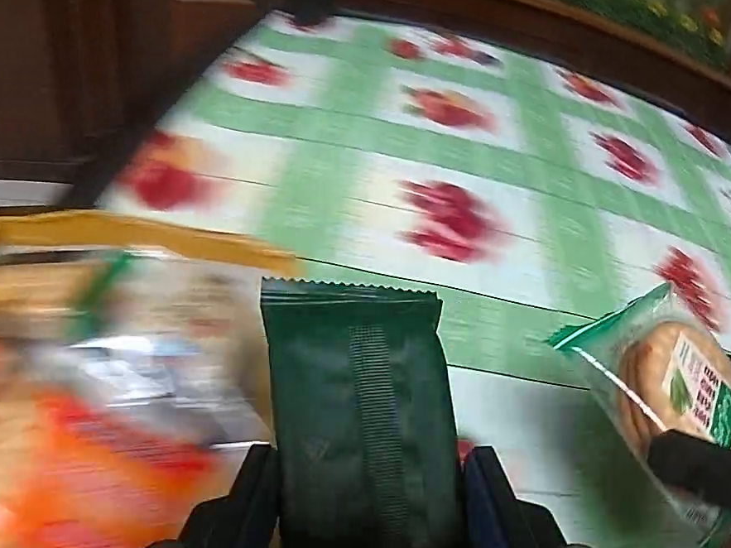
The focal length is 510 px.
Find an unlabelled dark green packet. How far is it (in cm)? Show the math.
Location: (363, 449)
Edge pixels: (279, 458), (457, 449)
Size in pixels = sqrt((457 - 279)^2 + (458 - 449)^2) = 178 px
Actual size: about 4.4 cm
Distance = focal length * actual size / size in pixels = 510 * 4.4 / 178 = 12.6 cm
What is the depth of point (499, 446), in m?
0.25
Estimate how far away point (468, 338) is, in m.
0.29
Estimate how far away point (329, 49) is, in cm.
52.0
